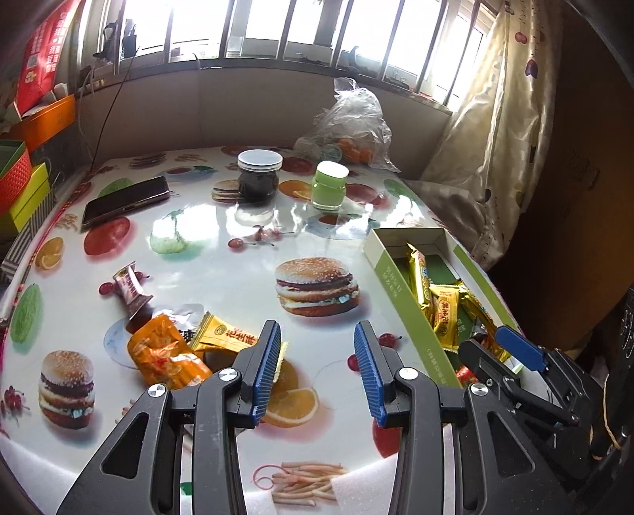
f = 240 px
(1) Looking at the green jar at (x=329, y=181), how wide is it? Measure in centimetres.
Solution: approx. 5.1 cm
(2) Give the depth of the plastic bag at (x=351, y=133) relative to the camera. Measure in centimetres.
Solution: approx. 46.5 cm
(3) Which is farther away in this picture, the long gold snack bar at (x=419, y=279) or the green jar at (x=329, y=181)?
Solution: the green jar
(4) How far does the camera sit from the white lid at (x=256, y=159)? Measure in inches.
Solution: approx. 13.2 in
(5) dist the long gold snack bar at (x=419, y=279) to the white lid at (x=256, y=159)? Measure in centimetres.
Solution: approx. 28.4 cm
